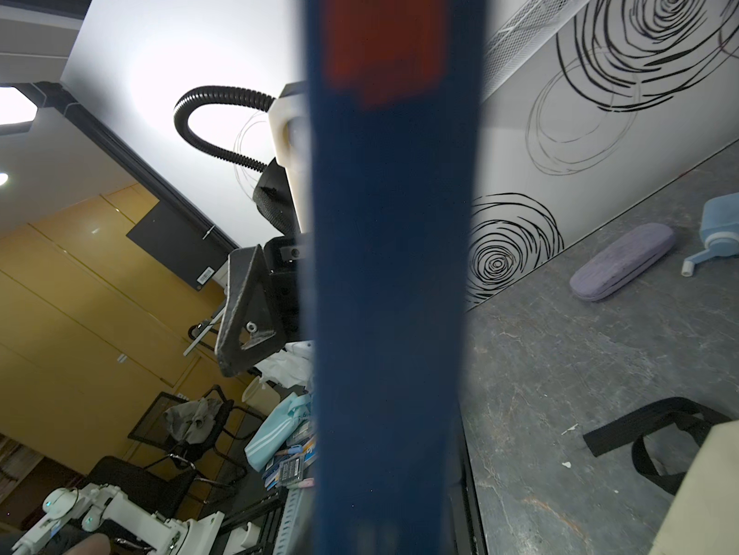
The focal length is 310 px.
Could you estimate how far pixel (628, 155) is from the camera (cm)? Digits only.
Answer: 61.8
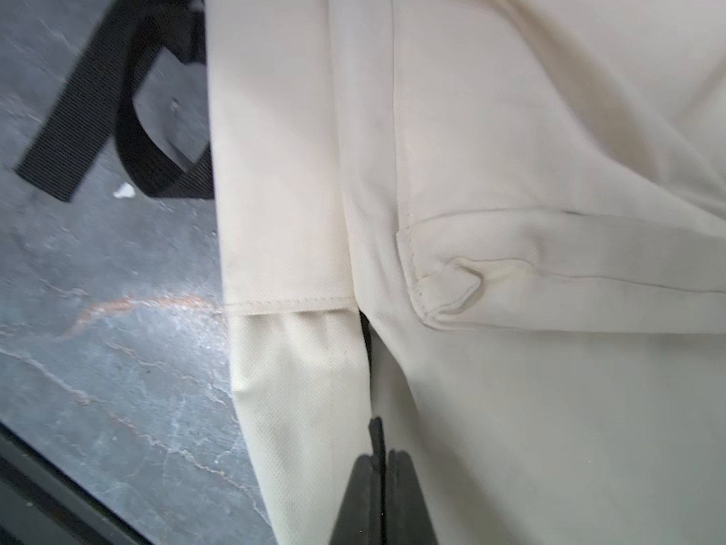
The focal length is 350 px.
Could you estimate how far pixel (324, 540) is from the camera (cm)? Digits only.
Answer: 13.4
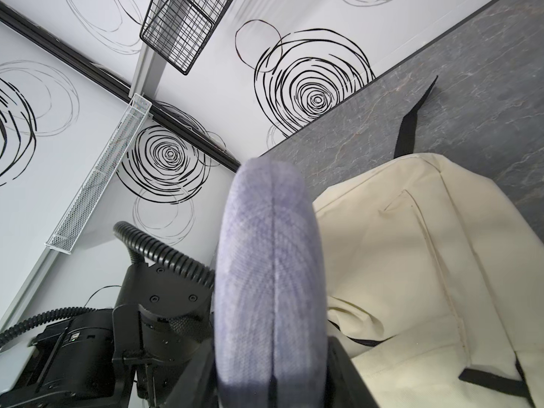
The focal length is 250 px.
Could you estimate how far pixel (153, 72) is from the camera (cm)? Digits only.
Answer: 72.2
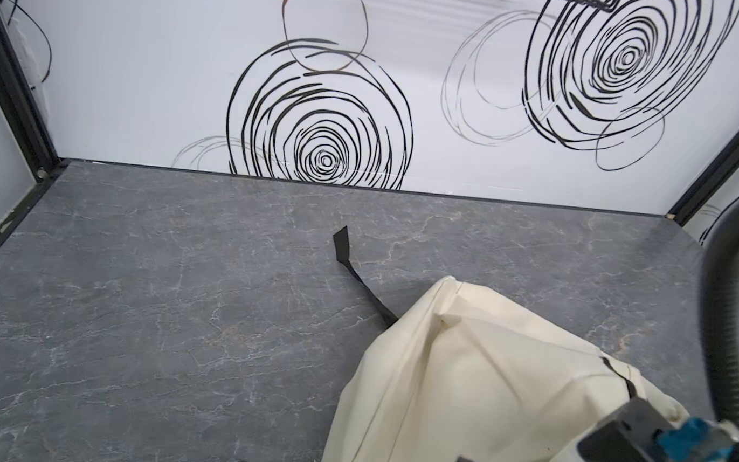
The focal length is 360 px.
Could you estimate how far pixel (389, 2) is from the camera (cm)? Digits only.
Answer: 53.6
